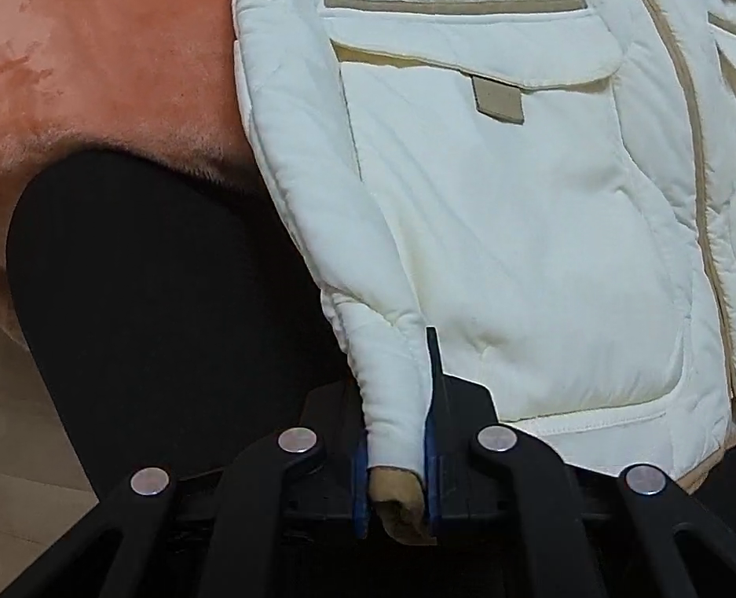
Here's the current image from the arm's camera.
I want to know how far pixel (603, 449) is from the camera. 14.2cm
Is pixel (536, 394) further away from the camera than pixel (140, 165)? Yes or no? No
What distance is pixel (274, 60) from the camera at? 12.4cm
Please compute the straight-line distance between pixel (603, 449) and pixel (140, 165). 22.2cm
